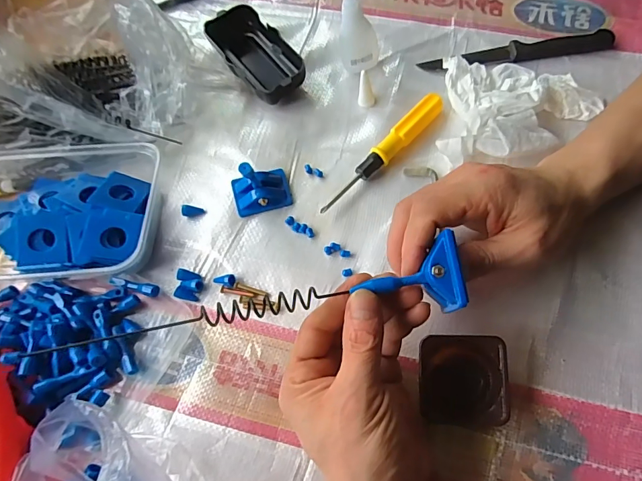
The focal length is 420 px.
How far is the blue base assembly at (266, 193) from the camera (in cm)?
33.7
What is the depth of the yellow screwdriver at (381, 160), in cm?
34.8
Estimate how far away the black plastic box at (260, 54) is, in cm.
38.5
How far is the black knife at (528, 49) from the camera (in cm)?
38.4
